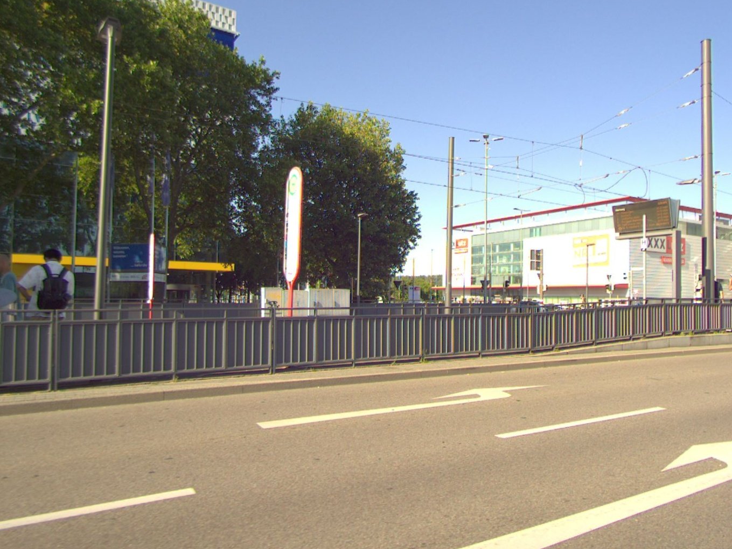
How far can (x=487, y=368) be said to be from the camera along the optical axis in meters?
9.45

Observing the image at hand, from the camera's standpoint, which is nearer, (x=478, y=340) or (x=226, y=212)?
(x=478, y=340)

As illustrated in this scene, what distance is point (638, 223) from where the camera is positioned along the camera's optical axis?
15.1 metres

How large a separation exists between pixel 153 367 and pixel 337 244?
34682 millimetres

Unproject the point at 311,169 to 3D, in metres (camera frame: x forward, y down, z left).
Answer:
(43.48, -8.21, 4.51)

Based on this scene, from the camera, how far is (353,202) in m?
41.5

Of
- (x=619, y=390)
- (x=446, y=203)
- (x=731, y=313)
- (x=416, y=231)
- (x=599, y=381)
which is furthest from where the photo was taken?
(x=416, y=231)

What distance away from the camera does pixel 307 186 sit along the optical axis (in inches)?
1677

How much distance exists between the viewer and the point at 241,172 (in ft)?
119

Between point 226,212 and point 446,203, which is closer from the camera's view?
point 446,203

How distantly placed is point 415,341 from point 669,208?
30.7ft

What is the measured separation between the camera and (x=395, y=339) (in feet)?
30.4

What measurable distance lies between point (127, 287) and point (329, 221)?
25387 mm

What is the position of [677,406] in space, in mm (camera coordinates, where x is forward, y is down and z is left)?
(6804, 1632, -4009)

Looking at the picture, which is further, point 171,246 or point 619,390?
point 171,246

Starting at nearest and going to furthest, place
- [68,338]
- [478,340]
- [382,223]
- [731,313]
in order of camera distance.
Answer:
[68,338]
[478,340]
[731,313]
[382,223]

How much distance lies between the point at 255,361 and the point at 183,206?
31751mm

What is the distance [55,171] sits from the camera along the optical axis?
33137 mm

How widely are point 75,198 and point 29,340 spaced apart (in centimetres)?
2993

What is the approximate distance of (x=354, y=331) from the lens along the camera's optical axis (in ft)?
28.7

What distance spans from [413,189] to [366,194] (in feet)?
18.7

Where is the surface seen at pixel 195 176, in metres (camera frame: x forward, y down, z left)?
(36.30, -6.45, 11.66)

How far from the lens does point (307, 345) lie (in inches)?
327
